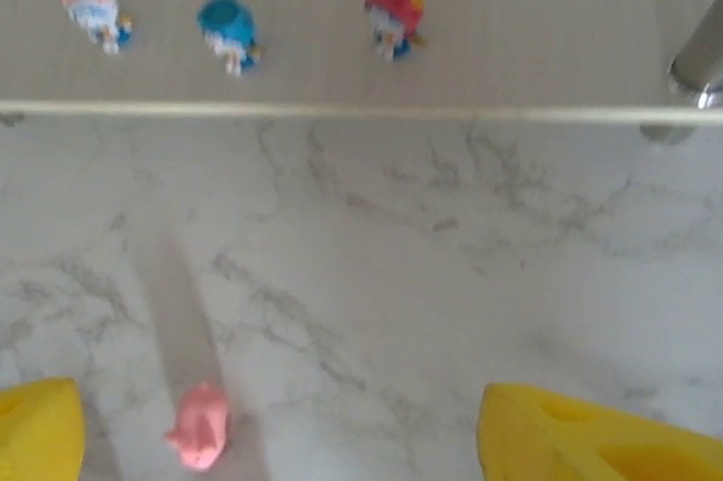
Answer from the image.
Panning which way, right or left, would bring the blue toy at column 224, row 18 through the centre of the view before it exits?

left

Treated as a south-up map, would the pink toy at column 197, row 434 lie to the south of the blue toy at column 224, row 18?

no

If the gripper moved left, as seen from its wrist camera, would that carry it toward the pink toy at column 197, row 434?

yes

